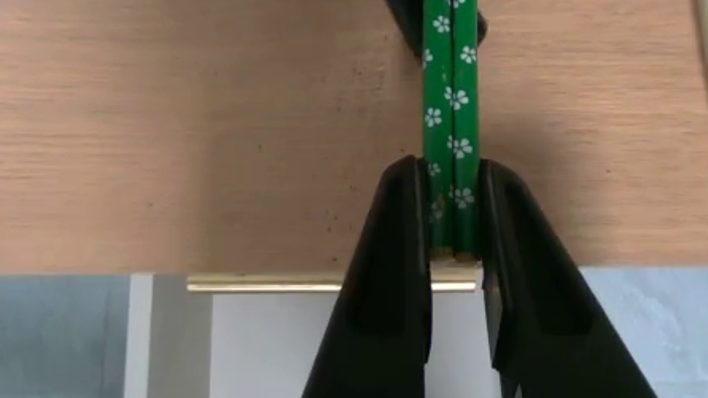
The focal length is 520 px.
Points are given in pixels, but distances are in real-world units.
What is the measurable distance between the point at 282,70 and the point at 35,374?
1.03 m

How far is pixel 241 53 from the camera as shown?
17.7 cm

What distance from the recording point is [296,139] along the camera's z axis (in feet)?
0.56

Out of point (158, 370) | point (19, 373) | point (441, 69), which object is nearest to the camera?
point (441, 69)

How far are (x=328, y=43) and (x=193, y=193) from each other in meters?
0.07

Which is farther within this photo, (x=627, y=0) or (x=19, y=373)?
(x=19, y=373)

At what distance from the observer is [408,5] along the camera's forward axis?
0.511ft

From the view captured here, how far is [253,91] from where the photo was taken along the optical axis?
175 mm

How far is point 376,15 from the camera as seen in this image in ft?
0.58

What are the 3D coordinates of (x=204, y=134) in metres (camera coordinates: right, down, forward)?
(-0.048, -0.021, 0.173)

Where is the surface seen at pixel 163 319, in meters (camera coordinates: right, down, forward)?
(-0.158, 0.101, 0.456)

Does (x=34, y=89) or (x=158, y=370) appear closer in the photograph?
(x=34, y=89)

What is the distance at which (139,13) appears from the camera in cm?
18.2

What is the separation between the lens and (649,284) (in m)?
0.89

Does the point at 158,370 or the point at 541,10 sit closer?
the point at 541,10

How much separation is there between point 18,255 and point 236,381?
0.42 metres

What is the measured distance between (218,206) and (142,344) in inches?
12.22

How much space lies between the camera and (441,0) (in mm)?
137

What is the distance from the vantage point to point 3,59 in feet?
0.59

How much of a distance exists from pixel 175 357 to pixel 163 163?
0.36 m

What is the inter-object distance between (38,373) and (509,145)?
3.481 feet

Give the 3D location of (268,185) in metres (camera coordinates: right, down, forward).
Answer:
(-0.027, -0.004, 0.170)

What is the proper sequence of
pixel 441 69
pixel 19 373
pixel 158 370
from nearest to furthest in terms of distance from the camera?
pixel 441 69
pixel 158 370
pixel 19 373
